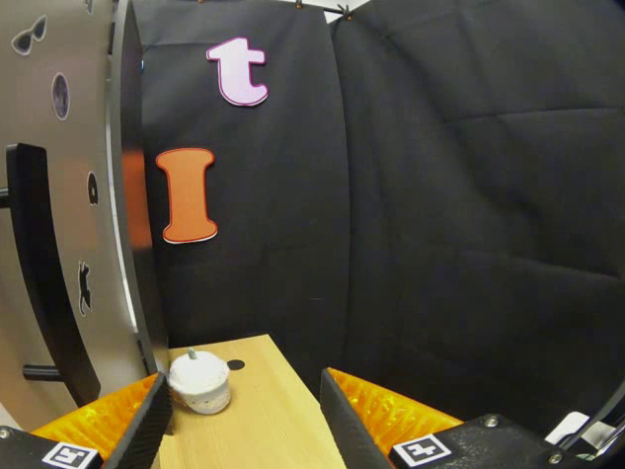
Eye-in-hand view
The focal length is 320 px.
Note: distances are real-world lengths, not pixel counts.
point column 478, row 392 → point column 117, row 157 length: 102.2 cm
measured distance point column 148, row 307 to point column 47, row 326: 43.7 cm
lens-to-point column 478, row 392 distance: 69.3 cm
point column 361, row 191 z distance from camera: 110.0 cm
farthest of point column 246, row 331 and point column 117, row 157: point column 246, row 331
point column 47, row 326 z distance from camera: 8.4 cm
